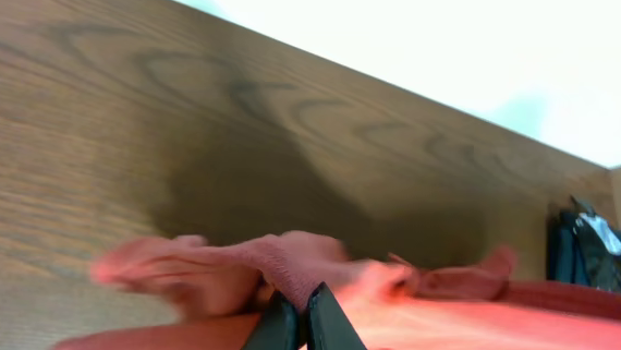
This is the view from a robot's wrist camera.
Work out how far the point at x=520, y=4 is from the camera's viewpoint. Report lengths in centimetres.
42.5 centimetres from the camera.
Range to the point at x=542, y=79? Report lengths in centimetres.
That's 55.2 centimetres.
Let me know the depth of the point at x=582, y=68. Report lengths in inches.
20.5 inches, roughly.
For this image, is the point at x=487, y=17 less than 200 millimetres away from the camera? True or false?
False.
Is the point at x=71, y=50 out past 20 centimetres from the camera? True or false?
True.
